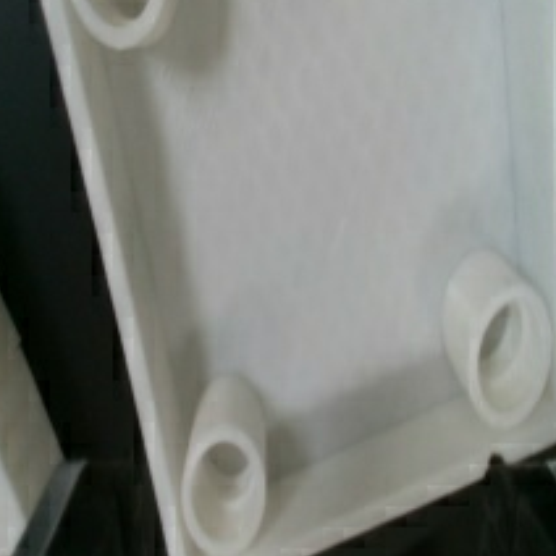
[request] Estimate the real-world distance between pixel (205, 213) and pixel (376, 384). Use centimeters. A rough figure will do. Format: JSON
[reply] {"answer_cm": 9}
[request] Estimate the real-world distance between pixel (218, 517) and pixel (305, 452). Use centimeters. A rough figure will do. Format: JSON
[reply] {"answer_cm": 4}
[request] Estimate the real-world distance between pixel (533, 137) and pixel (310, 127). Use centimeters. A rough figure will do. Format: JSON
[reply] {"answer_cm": 9}
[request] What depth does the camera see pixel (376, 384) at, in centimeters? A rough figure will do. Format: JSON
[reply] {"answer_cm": 19}
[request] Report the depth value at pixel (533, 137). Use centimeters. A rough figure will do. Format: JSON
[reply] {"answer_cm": 17}
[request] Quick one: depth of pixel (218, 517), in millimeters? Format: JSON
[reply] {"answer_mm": 178}
